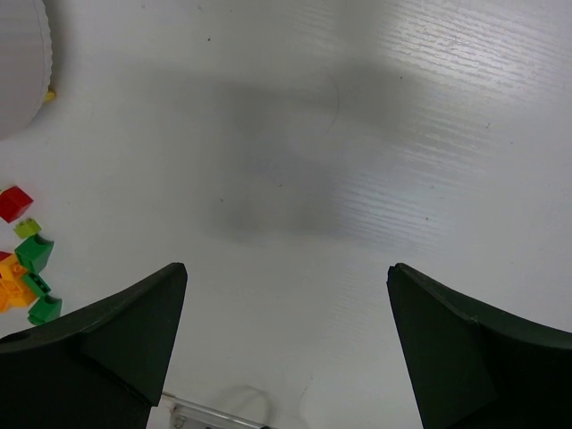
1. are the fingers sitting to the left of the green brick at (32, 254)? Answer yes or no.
No.
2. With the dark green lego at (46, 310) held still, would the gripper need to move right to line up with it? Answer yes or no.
No.
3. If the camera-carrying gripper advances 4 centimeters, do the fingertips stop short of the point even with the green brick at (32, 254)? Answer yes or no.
Yes.
